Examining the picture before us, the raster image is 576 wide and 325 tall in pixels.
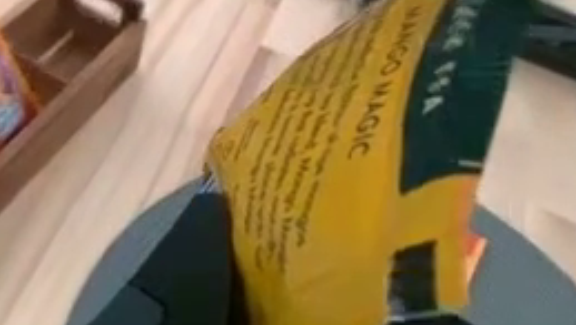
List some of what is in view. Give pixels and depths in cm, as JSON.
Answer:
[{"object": "yellow sachet", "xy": [374, 181], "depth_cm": 7.3}, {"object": "wooden tray", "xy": [27, 134], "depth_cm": 41.3}]

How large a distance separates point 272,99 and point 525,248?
0.48 metres

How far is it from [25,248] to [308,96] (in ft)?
1.22

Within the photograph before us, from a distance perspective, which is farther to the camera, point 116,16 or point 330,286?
point 116,16

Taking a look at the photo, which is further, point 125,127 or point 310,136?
point 125,127

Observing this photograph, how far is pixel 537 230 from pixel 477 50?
1.681ft

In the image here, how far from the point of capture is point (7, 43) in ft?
1.51

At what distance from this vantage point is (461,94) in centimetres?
7.2

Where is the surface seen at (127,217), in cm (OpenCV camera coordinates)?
(-10.3, 3.5, 45.5)

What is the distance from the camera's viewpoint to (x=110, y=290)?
421 millimetres

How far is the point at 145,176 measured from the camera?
47.8 centimetres

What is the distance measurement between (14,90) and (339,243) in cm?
40.7

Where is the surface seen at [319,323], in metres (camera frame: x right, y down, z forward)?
(0.003, 0.016, 0.073)

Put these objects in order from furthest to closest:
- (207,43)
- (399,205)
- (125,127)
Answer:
1. (207,43)
2. (125,127)
3. (399,205)

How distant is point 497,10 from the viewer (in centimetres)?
7.6

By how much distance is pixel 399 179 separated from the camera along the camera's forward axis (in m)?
0.07

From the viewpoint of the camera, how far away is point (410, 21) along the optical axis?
0.266ft

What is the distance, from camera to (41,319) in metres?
0.40
